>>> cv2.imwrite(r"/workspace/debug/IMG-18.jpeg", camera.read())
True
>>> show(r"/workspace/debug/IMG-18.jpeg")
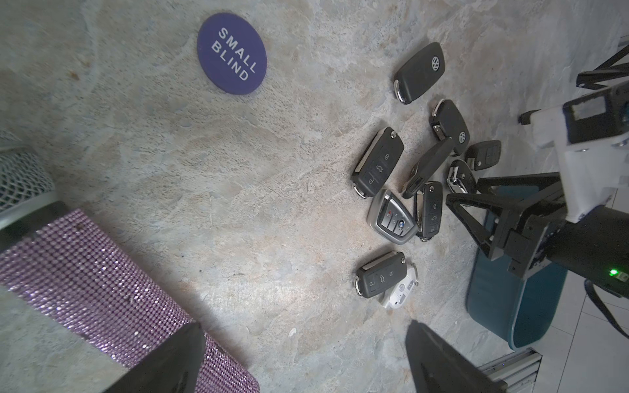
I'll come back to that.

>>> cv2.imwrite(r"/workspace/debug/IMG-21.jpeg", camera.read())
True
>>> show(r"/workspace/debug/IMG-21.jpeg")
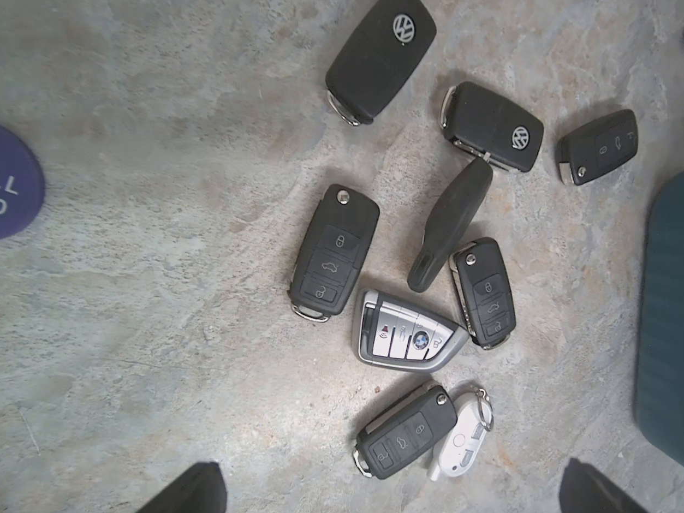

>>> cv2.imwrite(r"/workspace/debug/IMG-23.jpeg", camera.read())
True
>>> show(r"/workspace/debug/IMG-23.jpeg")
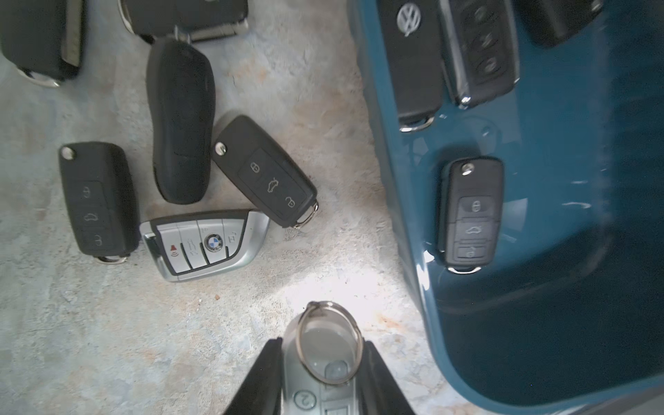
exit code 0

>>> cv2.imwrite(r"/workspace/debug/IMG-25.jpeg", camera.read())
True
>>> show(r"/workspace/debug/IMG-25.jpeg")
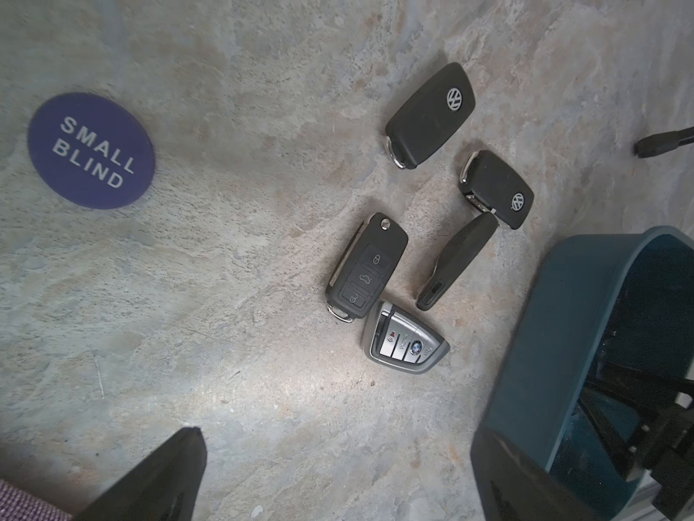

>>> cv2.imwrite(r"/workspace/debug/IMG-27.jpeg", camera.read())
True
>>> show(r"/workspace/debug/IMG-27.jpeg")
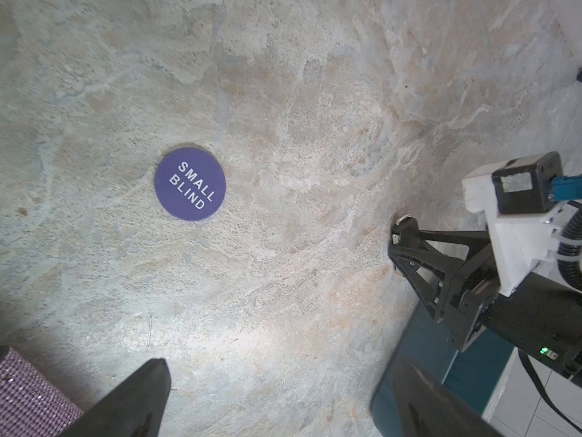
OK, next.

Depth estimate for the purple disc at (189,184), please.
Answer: 16.7 cm.
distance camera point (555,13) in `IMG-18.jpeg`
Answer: 33.7 cm.
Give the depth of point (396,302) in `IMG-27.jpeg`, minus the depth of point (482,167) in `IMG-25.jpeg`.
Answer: 10.2 cm.
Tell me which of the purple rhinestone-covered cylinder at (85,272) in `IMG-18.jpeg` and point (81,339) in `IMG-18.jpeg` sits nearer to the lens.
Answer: The purple rhinestone-covered cylinder at (85,272) in `IMG-18.jpeg`.
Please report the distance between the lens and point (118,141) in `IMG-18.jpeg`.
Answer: 13.4 cm.
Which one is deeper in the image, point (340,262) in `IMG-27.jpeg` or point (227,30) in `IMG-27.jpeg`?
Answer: Point (340,262) in `IMG-27.jpeg`.
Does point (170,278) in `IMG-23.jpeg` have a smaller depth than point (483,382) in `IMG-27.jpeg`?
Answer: Yep.
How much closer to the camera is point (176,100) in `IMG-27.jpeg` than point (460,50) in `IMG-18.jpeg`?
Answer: 10.1 cm.
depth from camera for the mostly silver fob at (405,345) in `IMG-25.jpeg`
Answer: 20.6 cm.
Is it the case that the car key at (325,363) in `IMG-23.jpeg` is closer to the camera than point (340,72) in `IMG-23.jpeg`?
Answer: Yep.
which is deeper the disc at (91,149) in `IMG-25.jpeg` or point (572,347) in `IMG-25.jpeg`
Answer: Point (572,347) in `IMG-25.jpeg`.
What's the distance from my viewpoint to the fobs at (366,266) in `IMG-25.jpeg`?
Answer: 18.0 cm.
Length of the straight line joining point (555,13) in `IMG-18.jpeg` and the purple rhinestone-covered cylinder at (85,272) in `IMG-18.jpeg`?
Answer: 62.1 cm.
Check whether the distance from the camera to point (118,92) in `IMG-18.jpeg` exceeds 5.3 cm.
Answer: Yep.
